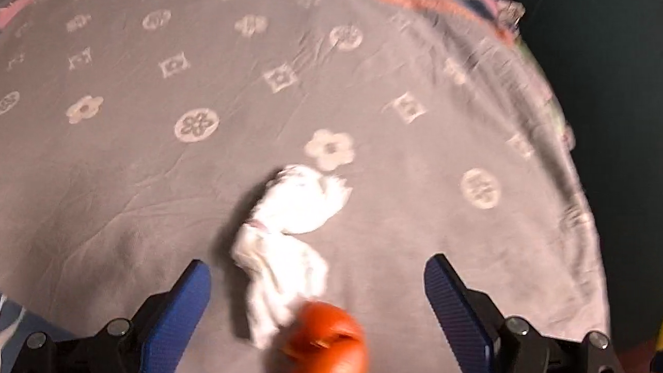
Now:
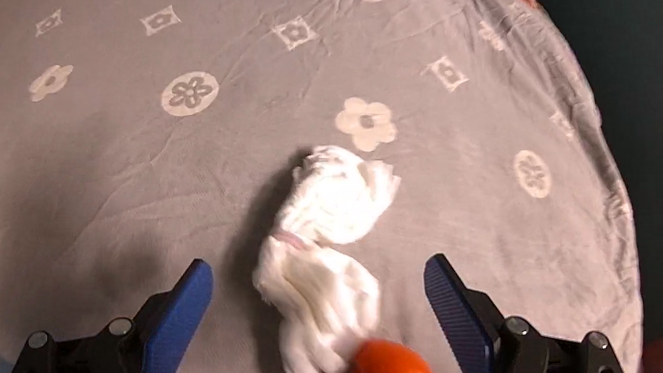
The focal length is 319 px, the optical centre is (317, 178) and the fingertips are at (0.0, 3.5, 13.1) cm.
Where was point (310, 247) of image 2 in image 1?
[274, 233]
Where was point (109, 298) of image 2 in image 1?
[128, 268]
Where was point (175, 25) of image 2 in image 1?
[186, 69]
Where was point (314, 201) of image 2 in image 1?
[278, 201]
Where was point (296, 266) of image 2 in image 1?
[263, 246]
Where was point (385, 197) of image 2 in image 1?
[337, 203]
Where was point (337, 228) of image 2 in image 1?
[295, 221]
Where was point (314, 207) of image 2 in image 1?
[278, 206]
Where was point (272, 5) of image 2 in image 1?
[264, 54]
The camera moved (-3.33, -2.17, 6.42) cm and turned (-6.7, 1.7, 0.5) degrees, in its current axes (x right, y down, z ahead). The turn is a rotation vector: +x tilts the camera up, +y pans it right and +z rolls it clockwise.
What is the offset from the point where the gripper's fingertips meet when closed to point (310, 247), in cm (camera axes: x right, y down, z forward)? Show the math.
Same point in image 1: (274, 233)
Lens distortion: small
With the camera's turn undone = (274, 233) rotated by (6.7, -1.7, -0.5) degrees = (265, 196)
Disparity in y = 196 − 247 = -51 px
Pixels from centre = 196 − 178 = 18 px
Depth = (focal length × move down − pixels from centre × move ahead) ÷ disparity = (319 × (-2.17) − 18 × 6.42) ÷ (-51) = (-692.23 − 115.56) ÷ (-51) = -807.79 ÷ (-51) = 15.8 cm
Right of the camera = (x − centre x) × depth ÷ focal length = (310 − 317) × 15.8 ÷ 319 = -0.3 cm
Down from the camera = (y − centre y) × depth ÷ focal length = (247 − 178) × 15.8 ÷ 319 = 3.4 cm
From the fingertips = (right, down, depth) − fingertips = (-0.3, 3.4, 15.8) − (0.0, 3.5, 13.1) = (-0.3, -0.1, 2.7) cm
Between the fingers? no
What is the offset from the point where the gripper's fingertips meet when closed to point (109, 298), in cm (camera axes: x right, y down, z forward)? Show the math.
Same point in image 1: (128, 268)
Lens distortion: too large to triangulate
Depth by eye ≈ 13.8 cm
Right of the camera ≈ -11.4 cm
Down from the camera ≈ 6.6 cm
From the fingertips = (right, down, depth) − fingertips = (-11.4, 6.6, 13.8) − (0.0, 3.5, 13.1) = (-11.4, 3.1, 0.7) cm
Between the fingers? no
